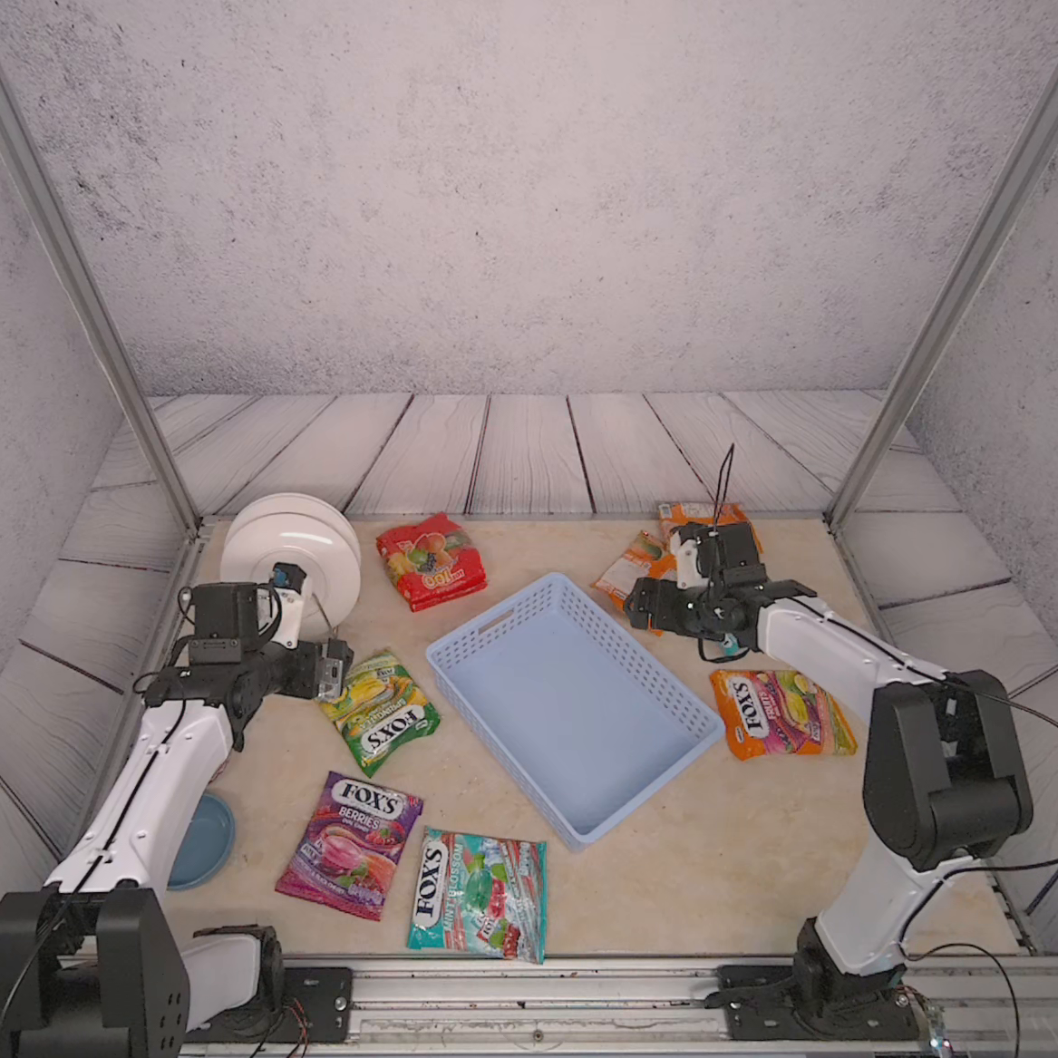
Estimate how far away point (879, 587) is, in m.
1.183
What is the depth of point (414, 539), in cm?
113.6
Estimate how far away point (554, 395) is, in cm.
107.5
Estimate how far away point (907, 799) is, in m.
0.492
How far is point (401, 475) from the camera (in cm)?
119.3
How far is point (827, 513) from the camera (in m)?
1.257
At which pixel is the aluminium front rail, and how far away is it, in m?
(584, 1009), 0.755 m
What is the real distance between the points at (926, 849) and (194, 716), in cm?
56.0
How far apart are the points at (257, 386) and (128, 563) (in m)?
0.342
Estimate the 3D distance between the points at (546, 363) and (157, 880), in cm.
83.7
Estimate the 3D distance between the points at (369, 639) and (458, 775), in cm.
26.8
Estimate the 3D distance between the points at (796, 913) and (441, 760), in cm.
46.9
